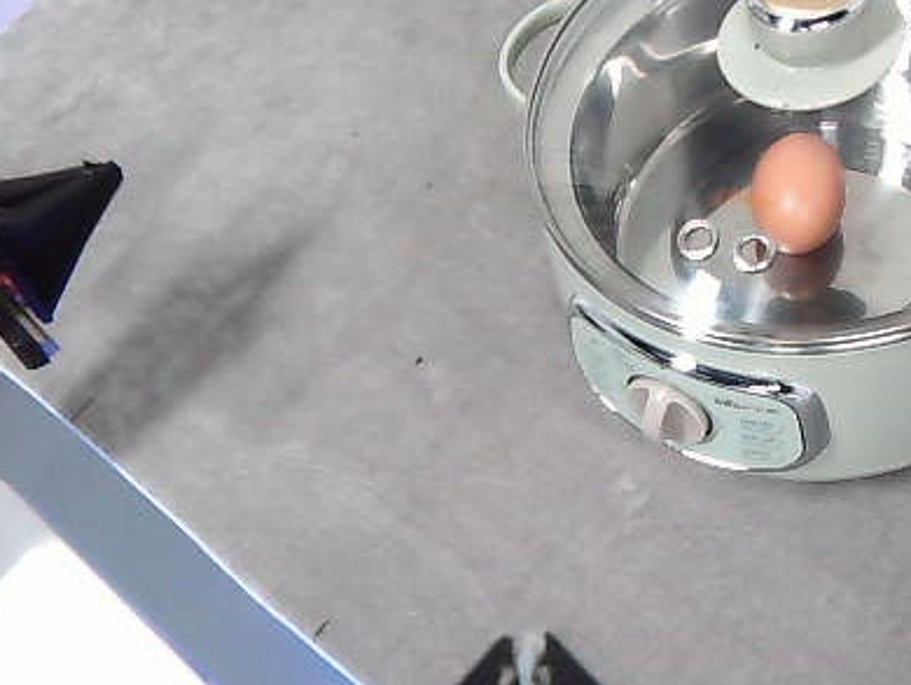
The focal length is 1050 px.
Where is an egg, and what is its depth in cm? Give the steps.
Pixel: (797, 192)
Opposite edges: (796, 134), (796, 253)
Size in pixels = 253 − 134 = 119 px
Physical size ≈ 5.0 cm
Depth = focal length × physical size / size in pixels = 1050 × 5.0 / 119 = 44.1 cm
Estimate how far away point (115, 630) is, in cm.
55.9
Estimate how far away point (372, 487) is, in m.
0.563
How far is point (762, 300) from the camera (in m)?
0.486
